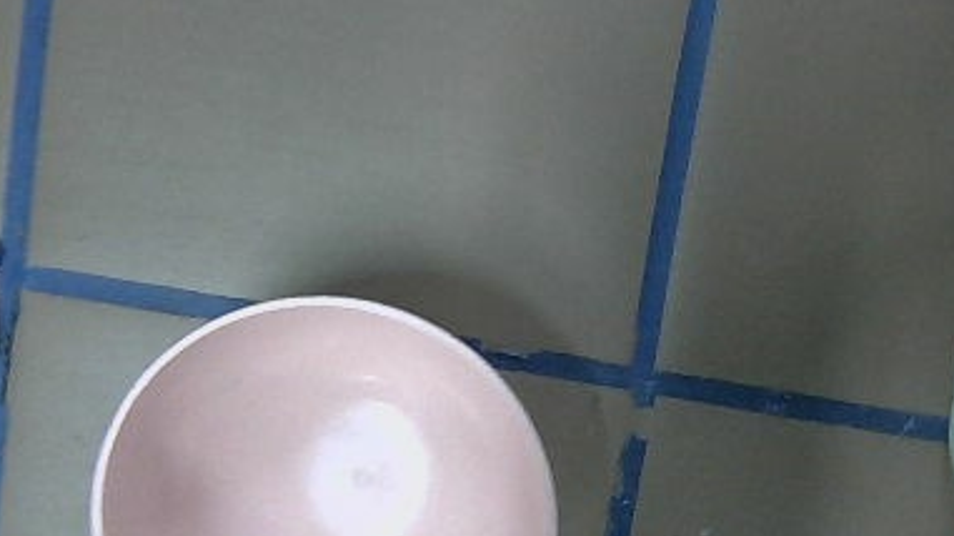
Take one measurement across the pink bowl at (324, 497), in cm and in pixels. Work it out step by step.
Real size ≈ 14.6 cm
Opposite edges: (93, 518), (554, 518)
Size in pixels = 554 - 93 = 461 px
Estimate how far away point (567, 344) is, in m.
0.440
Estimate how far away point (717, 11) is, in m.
0.428
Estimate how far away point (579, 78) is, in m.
0.429
